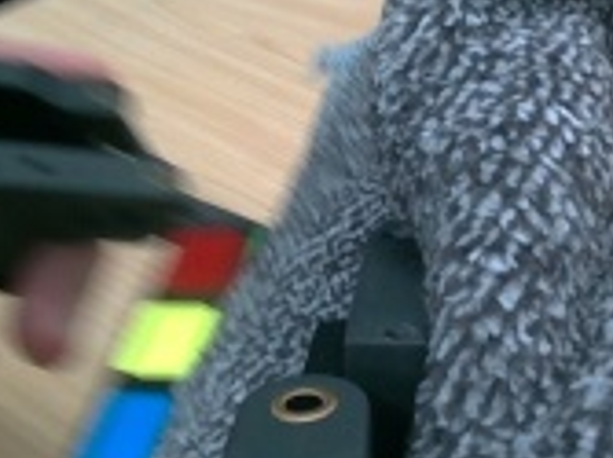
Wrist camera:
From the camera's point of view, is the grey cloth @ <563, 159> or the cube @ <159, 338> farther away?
cube

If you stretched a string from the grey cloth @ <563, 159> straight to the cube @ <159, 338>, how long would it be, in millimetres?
88

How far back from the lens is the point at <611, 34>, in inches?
3.3

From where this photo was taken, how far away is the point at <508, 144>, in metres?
0.076

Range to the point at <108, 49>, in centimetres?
46.3

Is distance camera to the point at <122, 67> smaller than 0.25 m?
No

